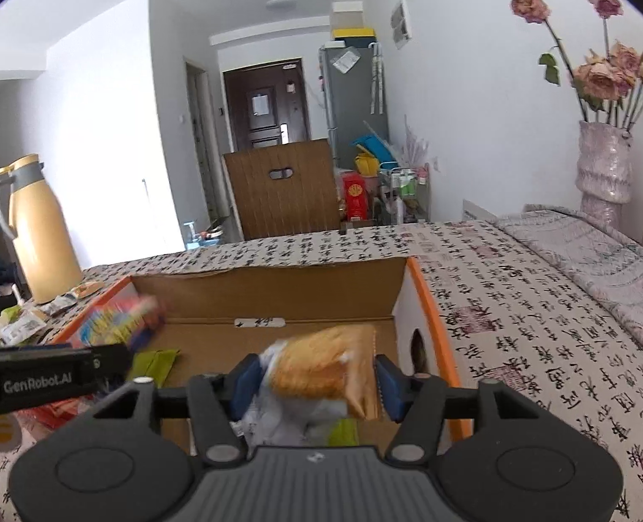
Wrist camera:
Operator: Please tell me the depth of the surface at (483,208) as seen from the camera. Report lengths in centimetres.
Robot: 122.1
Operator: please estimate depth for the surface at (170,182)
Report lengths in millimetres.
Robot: 2477
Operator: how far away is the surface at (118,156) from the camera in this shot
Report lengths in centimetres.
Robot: 227.5
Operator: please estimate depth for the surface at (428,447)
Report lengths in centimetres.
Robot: 5.5
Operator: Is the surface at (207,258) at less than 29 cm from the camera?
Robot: no
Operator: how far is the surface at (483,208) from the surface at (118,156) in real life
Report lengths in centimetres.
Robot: 280.6
